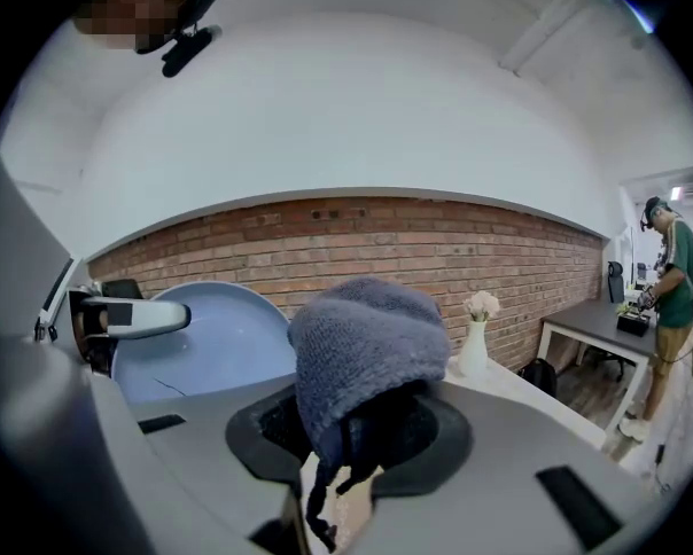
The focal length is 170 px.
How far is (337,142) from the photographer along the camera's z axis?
595 mm

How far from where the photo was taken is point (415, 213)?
76.1cm

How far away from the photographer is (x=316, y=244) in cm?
75.0

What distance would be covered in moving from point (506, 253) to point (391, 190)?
80.4cm

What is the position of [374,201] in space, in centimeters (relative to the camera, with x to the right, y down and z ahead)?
(12.6, -34.9, 74.9)

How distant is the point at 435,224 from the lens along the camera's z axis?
76.8 cm

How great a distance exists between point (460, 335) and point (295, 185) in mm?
1061

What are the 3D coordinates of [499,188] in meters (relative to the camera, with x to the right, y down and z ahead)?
(0.739, -0.440, 0.619)

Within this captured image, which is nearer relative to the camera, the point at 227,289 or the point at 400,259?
the point at 227,289

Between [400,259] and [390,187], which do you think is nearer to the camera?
[390,187]

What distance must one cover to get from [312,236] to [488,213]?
962 millimetres

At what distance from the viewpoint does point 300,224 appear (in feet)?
2.44

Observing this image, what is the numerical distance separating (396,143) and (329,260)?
0.57 metres

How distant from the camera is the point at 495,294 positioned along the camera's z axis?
0.81 meters

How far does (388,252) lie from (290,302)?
49.2 cm

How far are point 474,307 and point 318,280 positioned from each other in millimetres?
616

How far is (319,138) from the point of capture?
59.2 cm

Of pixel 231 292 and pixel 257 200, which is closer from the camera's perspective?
pixel 231 292

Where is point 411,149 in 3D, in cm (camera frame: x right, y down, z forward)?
(26.5, -53.5, 60.3)

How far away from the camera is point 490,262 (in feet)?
2.60

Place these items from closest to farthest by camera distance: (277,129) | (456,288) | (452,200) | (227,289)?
(227,289) → (277,129) → (452,200) → (456,288)

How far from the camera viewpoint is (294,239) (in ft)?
2.45

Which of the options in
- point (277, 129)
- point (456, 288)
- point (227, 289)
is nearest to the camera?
point (227, 289)
